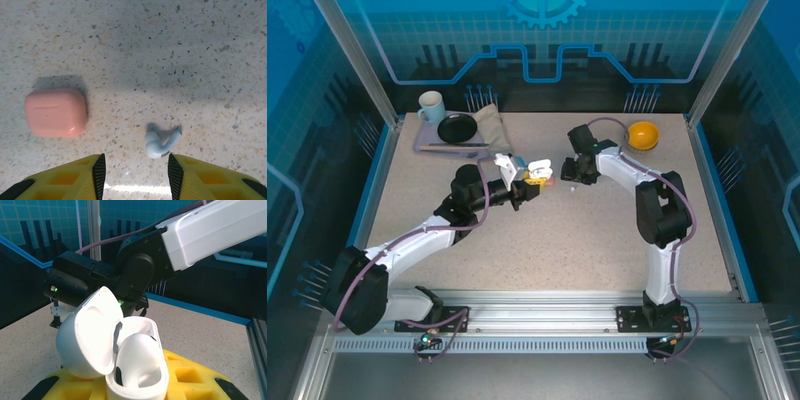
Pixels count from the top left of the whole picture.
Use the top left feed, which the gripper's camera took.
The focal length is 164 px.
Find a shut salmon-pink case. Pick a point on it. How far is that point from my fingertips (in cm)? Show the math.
Where the fingertips would meet: pixel (136, 162), depth: about 9.3 cm
Shut salmon-pink case: pixel (55, 112), depth: about 14.1 cm
Ahead = object depth - fingertip depth = 14.1 - 9.3 = 4.8 cm
Right of the fingertips: about -6.9 cm
Down from the fingertips: about -2.5 cm
Distance = sqrt(ahead^2 + right^2 + down^2) = sqrt(4.8^2 + (-6.9)^2 + (-2.5)^2) = 8.8 cm
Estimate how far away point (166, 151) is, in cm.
14.2
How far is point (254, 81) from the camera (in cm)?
12.0
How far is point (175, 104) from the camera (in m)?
0.14
